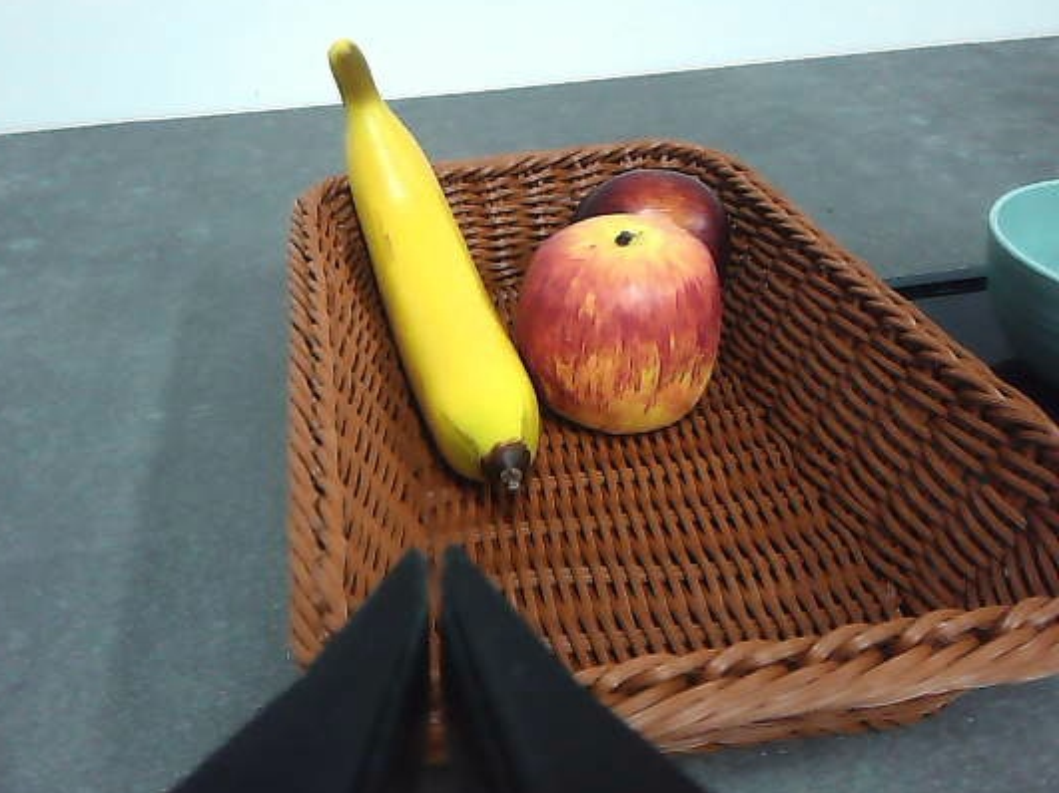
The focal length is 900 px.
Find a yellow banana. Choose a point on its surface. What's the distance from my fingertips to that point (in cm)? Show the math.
Where the fingertips would meet: pixel (443, 575), depth: about 12.3 cm
Yellow banana: pixel (467, 375), depth: about 28.5 cm
Forward = object depth - fingertip depth = 28.5 - 12.3 = 16.2 cm
Right of the fingertips: about 0.9 cm
Down from the fingertips: about -2.4 cm
Straight-line distance = sqrt(forward^2 + right^2 + down^2) = sqrt(16.2^2 + 0.9^2 + (-2.4)^2) = 16.4 cm
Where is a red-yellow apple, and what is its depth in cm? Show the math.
Position in the image: (617, 317)
Edge pixels: (600, 428), (636, 216)
Span in the image = sqrt((636 - 600)^2 + (428 - 216)^2) = 215 px
Physical span: about 7.4 cm
Depth = focal length * physical span / span in the image = 900 * 7.4 / 215 = 31.0 cm
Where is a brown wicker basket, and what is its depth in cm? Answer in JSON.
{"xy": [812, 556], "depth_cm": 27.1}
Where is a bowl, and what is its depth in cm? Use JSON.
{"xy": [1026, 216], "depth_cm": 36.1}
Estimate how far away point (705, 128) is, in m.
0.609
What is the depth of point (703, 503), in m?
0.292
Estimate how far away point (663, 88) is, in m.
0.687
